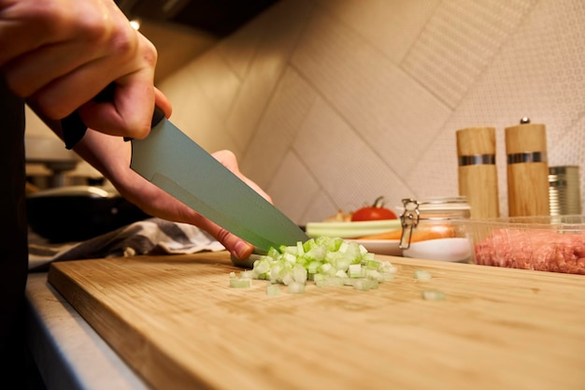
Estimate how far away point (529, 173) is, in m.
0.922
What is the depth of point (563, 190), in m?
0.935
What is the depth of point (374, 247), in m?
0.934
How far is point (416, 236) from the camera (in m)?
0.868
